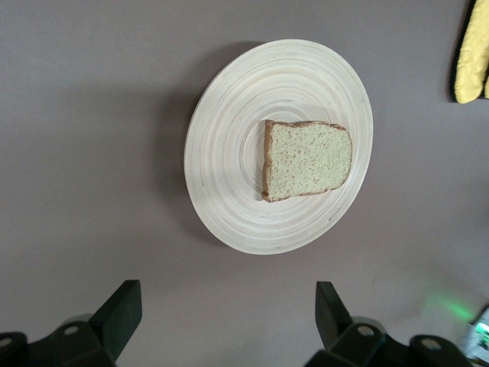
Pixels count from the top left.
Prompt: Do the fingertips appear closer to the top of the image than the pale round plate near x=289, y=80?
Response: No.

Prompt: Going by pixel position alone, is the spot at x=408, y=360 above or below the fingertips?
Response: The spot at x=408, y=360 appears below the fingertips in the camera image.

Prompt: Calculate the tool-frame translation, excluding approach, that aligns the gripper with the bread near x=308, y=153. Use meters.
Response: In gripper coordinates, pointing the fingers straight at the bread near x=308, y=153 calls for a shift of 0.101 meters right and 0.087 meters up.

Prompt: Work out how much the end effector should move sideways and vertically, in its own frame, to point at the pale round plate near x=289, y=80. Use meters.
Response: The in-plane displacement from the gripper axis to the pale round plate near x=289, y=80 amounts to 0.067 meters right and 0.185 meters up.

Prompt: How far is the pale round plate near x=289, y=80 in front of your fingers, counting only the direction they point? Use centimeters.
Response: Along where the gripper points, the separation between its tips and the pale round plate near x=289, y=80 is 25.5 centimeters.

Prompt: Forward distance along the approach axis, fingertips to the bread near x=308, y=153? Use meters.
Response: Counting only the direction the gripper points, the bread near x=308, y=153 is ahead of the jaw tips by 0.284 meters.

